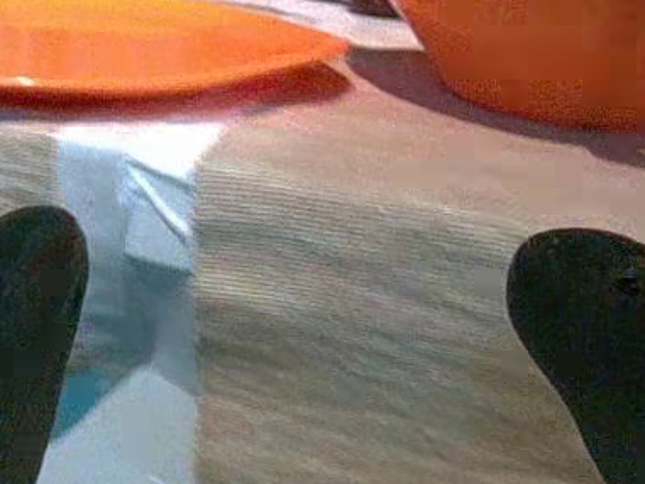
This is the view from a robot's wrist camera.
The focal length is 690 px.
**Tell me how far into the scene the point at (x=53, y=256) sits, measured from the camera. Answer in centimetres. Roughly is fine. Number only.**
8

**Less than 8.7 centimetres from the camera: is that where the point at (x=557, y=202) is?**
no

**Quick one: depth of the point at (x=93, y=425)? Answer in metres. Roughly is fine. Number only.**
0.27

